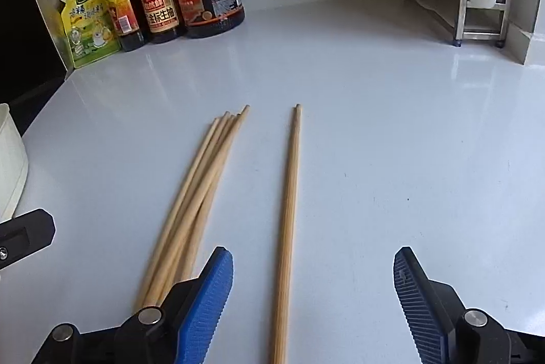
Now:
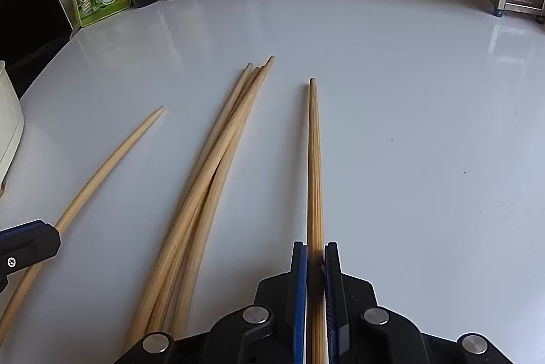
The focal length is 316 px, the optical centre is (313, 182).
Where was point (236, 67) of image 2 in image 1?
[217, 112]
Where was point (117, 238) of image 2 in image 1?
[120, 264]
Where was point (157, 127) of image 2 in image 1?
[149, 169]
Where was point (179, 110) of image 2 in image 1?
[168, 155]
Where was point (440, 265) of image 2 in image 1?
[381, 278]
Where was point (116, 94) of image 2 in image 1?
[112, 139]
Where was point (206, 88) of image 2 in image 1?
[191, 134]
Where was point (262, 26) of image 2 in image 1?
[238, 73]
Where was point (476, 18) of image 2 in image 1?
[436, 49]
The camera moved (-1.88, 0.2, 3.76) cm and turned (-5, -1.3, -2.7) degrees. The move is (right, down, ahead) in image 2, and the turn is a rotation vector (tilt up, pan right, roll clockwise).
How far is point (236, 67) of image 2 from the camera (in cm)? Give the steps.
Match in image 1: (217, 112)
Lens distortion: too large to triangulate
Depth by eye ≈ 24.7 cm
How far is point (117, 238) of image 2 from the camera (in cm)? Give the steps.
Match in image 1: (120, 264)
Lens distortion: too large to triangulate
Depth by eye ≈ 15.8 cm
